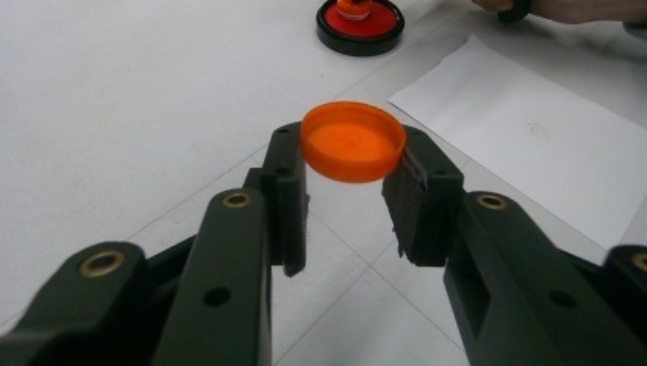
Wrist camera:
Scanning sideways across the image, starting from which edge, right or left, would the paper at (560,148) turn up later? Left.
In a selfie-style mirrored version of this photo, is the paper at (560,148) on the right side? No.
